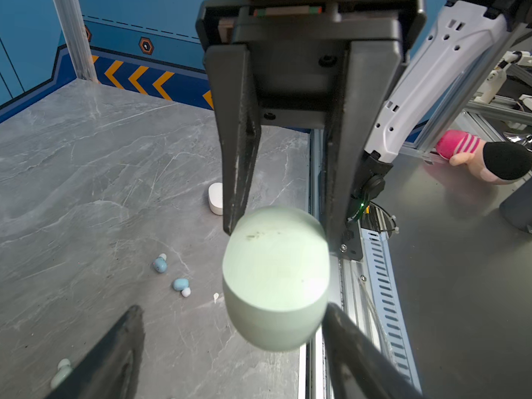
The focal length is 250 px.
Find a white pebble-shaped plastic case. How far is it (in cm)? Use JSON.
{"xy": [276, 260], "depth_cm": 9.1}
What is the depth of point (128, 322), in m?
0.081
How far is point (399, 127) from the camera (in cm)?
35.5
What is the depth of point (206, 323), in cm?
33.5
